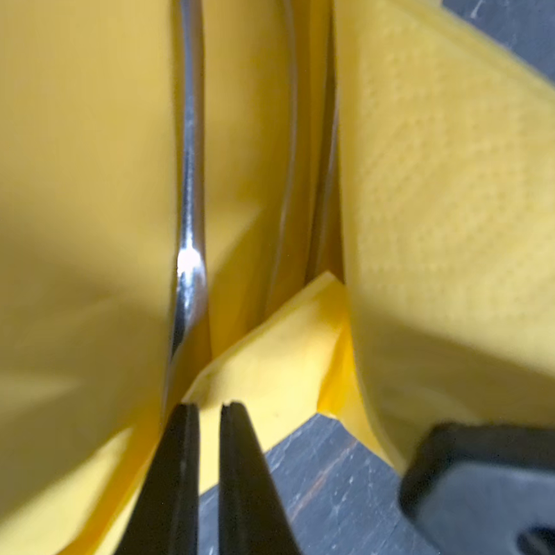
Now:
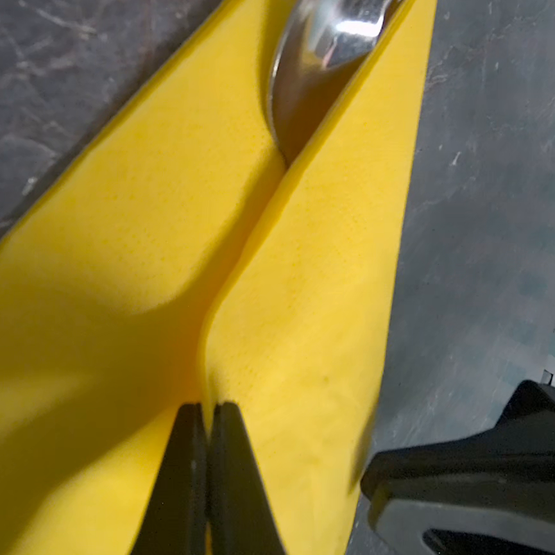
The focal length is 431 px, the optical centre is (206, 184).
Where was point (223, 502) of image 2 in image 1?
on the gripper
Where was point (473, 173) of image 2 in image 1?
[507, 38]
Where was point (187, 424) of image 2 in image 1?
on the gripper
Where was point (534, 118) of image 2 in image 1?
out of view
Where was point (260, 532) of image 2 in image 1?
on the gripper
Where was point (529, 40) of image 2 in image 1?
out of view
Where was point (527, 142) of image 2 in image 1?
out of view
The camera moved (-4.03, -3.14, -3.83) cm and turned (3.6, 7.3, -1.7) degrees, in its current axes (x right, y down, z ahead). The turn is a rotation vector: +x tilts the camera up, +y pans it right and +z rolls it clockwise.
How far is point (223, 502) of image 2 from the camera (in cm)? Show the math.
Same point in image 1: it moves with the camera, so can't triangulate
Estimated depth ≈ 6.6 cm
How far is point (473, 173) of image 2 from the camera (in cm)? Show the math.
Same point in image 1: (507, 38)
Lens distortion: small, but non-square pixels can throw off triangulation
Estimated depth ≈ 20.9 cm
